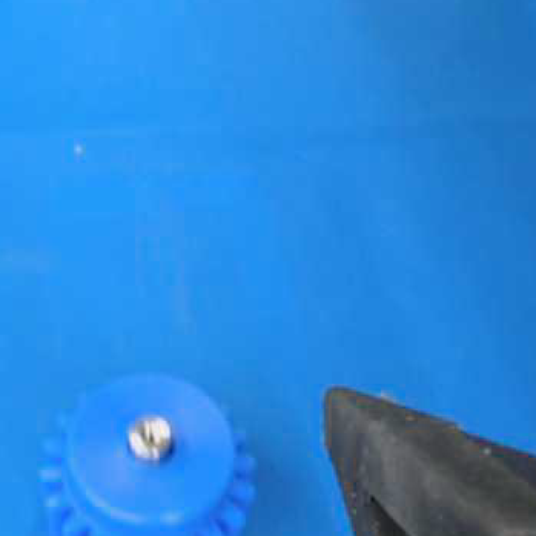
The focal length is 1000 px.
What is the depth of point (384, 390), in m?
0.34
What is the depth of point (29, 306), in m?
0.36
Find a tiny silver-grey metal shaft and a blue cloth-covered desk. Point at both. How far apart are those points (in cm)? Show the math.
Tiny silver-grey metal shaft: pixel (148, 436), depth ≈ 28.2 cm
Blue cloth-covered desk: pixel (160, 175), depth ≈ 39.1 cm
Offset in the image plane ≈ 9.5 cm
Depth offset = 39.1 - 28.2 = 10.9 cm
Distance = sqrt(offset in the image plane^2 + depth offset^2) = sqrt(9.5^2 + 10.9^2) = 14.5 cm
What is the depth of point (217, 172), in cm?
39.3
